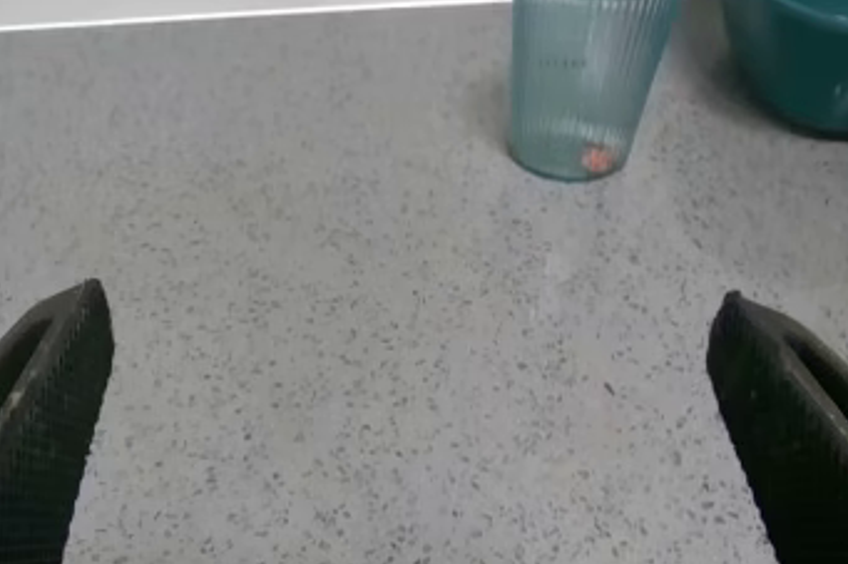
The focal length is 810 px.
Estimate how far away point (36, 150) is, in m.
0.505
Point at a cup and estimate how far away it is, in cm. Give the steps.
Position in the image: (595, 53)
Edge pixels: (510, 54), (660, 59)
Size in pixels = sqrt((660 - 510)^2 + (59 - 54)^2) = 150 px
Real size: about 7.5 cm
Distance from the camera = focal length * real size / size in pixels = 810 * 7.5 / 150 = 40.5 cm
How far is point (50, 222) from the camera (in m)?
0.450
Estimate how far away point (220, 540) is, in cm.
30.4
